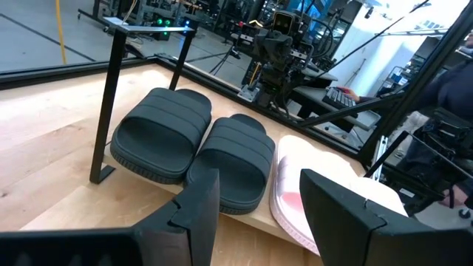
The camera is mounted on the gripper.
Input: how far to the black slides @ <191, 144> from the fingertips
(Unit: inches)
Output: 7.3
